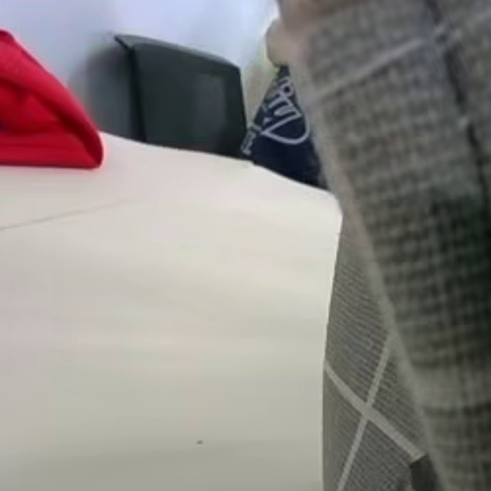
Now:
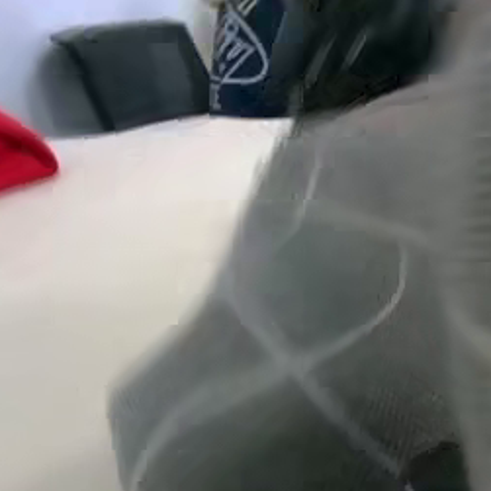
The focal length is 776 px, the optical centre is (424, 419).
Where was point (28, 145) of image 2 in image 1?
[81, 131]
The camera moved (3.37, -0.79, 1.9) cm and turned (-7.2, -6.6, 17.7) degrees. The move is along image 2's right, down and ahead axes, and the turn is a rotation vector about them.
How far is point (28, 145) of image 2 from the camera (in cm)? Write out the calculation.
Match in image 1: (81, 131)
Lens distortion: too large to triangulate
Depth ≈ 57.8 cm
